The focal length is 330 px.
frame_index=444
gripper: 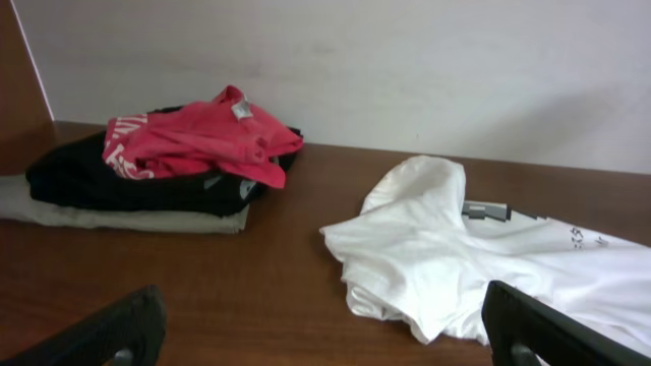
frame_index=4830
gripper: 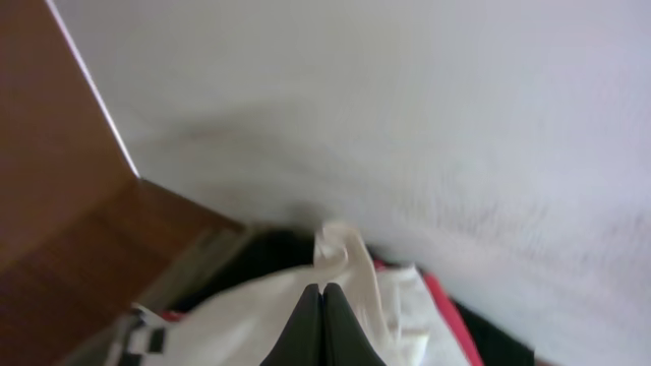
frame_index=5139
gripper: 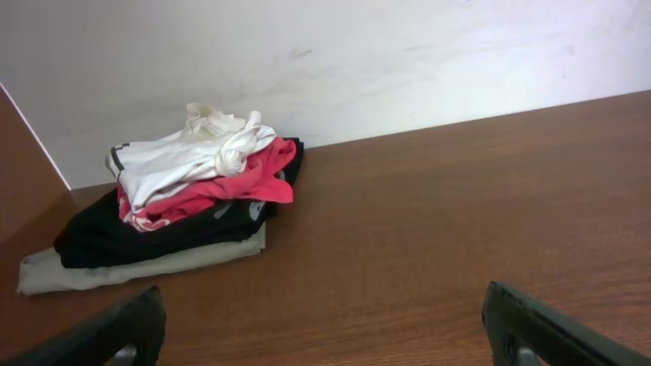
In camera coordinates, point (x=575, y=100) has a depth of 59.5 centimetres.
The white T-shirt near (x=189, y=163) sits 38.0 centimetres from the camera.
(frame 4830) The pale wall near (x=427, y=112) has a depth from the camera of 21.4 centimetres.
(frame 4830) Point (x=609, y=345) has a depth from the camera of 25.2 centimetres.
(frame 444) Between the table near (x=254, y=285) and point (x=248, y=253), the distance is 4.7 centimetres.
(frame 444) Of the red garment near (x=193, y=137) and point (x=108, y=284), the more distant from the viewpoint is the red garment near (x=193, y=137).
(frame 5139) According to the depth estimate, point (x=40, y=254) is 41.7 centimetres from the camera.
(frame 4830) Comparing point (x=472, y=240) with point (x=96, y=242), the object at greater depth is point (x=96, y=242).
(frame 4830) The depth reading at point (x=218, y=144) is 34.0 centimetres.
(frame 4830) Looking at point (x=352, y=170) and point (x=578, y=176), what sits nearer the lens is point (x=578, y=176).
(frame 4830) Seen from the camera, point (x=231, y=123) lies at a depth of 31.2 centimetres.
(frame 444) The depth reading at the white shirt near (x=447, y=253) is 32.0 centimetres.
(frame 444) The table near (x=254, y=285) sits 32.4 centimetres from the camera.
